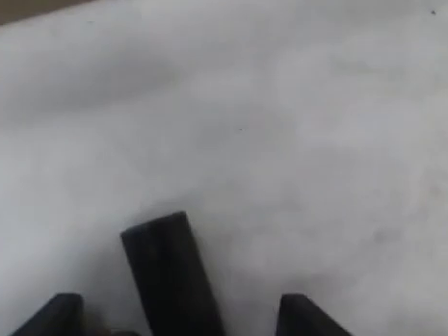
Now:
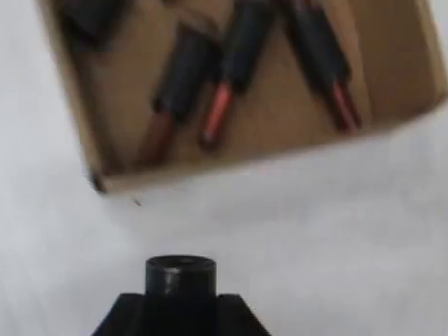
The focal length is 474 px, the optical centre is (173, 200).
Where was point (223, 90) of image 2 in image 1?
out of view
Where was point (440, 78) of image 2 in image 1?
out of view
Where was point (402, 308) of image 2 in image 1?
[438, 200]
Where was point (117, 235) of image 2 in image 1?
out of view
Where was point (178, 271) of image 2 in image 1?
moved
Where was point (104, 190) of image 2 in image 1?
out of view
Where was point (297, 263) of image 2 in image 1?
[263, 143]
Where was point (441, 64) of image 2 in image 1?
out of view
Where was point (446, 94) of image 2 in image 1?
out of view
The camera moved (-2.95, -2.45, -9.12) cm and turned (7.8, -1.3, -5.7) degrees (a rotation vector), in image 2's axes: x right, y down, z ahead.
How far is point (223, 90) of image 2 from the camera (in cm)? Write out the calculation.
Same point in image 1: out of view, so can't triangulate
Depth by eye ≈ 21.3 cm
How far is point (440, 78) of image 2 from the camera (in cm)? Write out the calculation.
Same point in image 1: out of view, so can't triangulate
Depth by eye ≈ 19.5 cm
